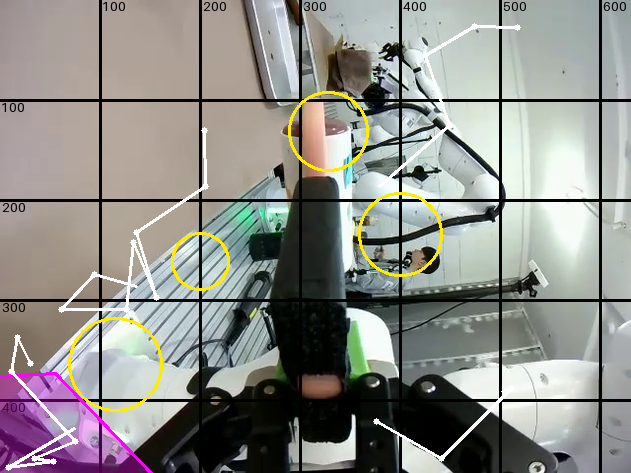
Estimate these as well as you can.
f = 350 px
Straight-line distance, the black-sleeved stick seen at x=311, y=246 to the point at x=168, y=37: 18.8 inches.
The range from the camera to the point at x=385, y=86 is 38.0 inches.
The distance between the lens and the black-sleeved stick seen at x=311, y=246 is 4.1 inches.
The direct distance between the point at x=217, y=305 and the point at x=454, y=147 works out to 33.4 inches.
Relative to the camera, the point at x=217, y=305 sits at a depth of 30.4 inches.
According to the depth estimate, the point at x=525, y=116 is 132.3 inches from the camera.
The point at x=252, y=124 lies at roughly 27.7 inches from the camera.
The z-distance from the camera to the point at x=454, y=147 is 41.4 inches.
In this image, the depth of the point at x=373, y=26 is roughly 134.9 inches.
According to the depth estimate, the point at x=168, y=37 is 15.9 inches from the camera.
